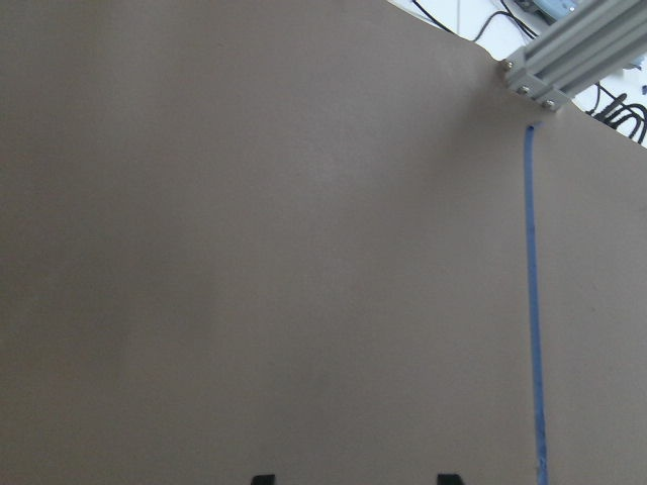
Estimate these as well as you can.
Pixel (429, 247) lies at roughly 13.2 inches from the camera.
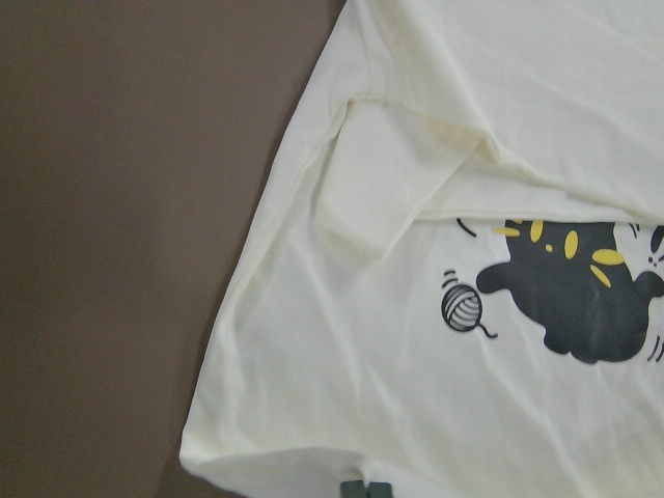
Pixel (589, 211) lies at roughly 13.6 inches from the camera.
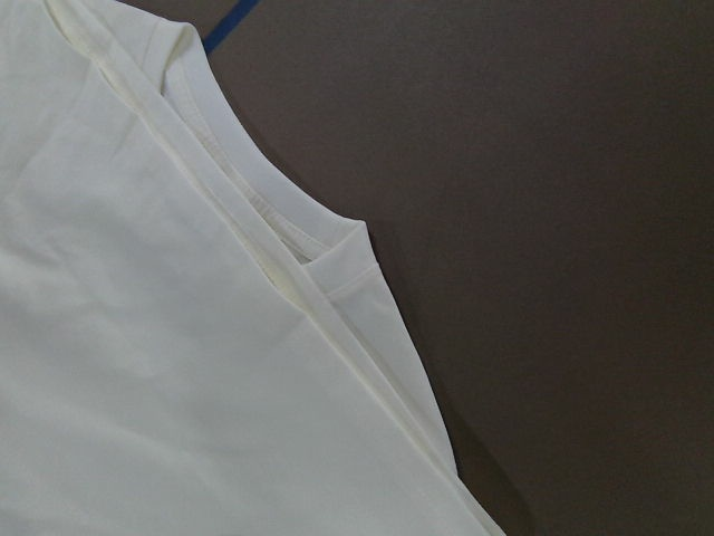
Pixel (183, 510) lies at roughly 11.7 inches from the camera.
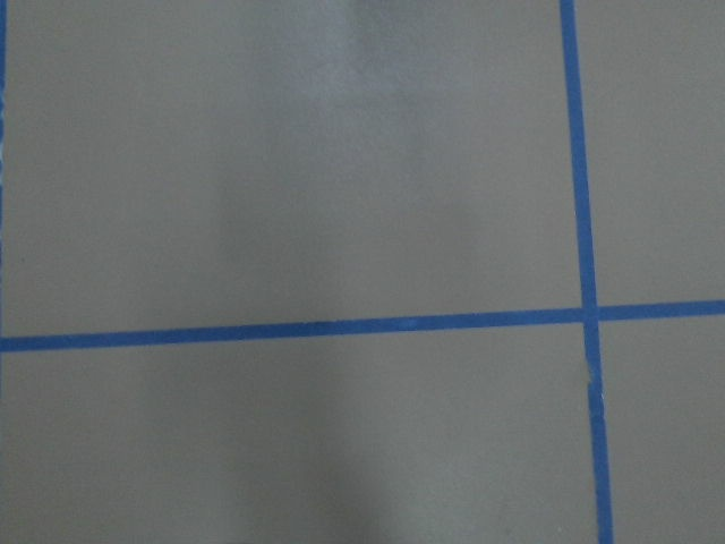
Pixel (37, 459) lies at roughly 13.6 inches from the camera.
